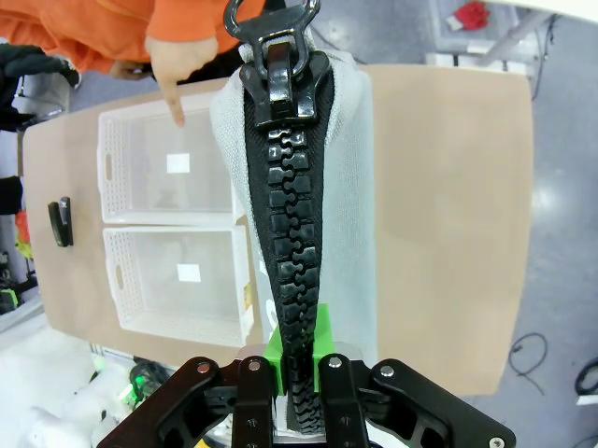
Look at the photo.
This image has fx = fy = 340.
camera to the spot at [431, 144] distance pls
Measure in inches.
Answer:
Approximately 19.5 inches.
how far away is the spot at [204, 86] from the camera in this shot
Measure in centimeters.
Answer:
Approximately 54.8 centimeters.
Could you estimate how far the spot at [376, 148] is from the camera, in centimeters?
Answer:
Approximately 51.6 centimeters.
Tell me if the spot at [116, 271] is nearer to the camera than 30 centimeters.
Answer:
No.
